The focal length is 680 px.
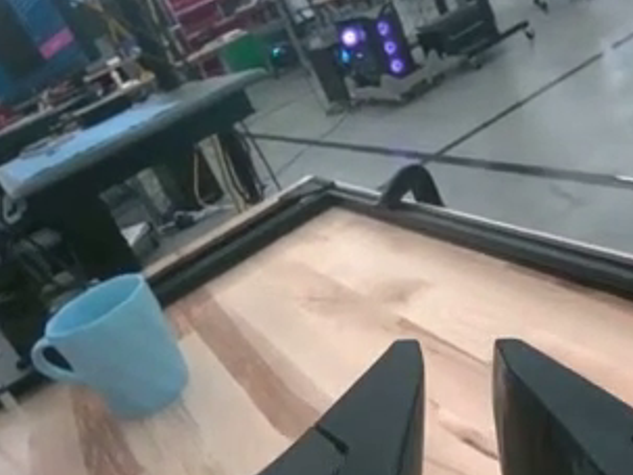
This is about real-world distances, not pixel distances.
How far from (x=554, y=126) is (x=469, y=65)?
1815 mm

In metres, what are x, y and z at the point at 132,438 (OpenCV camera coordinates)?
(-0.147, 0.163, 0.565)

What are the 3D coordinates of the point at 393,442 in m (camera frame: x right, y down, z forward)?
(0.008, 0.021, 0.069)

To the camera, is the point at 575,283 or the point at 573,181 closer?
the point at 575,283

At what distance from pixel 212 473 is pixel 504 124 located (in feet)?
10.756

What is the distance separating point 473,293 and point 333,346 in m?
0.121

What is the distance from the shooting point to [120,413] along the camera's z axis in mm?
600

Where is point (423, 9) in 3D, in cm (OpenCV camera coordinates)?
(77.6, -163.6, 482.0)

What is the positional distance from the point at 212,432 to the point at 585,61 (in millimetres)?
3840

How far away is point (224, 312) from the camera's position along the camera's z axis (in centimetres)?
71.5

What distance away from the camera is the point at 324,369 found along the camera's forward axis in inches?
20.64

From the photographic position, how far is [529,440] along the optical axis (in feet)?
0.269

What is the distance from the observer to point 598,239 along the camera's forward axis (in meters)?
2.111

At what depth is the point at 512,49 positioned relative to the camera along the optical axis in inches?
184.49

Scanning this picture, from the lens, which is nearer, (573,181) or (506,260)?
(506,260)

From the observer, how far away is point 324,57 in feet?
16.571

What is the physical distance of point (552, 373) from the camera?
8.6 centimetres

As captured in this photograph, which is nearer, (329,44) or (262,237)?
(262,237)

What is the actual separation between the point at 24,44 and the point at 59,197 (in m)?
0.245

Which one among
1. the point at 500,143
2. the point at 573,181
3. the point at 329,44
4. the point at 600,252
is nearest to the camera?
the point at 600,252

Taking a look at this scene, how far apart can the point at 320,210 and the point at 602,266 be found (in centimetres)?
45.7

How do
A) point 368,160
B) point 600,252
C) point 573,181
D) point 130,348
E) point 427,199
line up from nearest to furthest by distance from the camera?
1. point 600,252
2. point 130,348
3. point 427,199
4. point 573,181
5. point 368,160

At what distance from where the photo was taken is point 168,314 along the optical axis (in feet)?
2.557
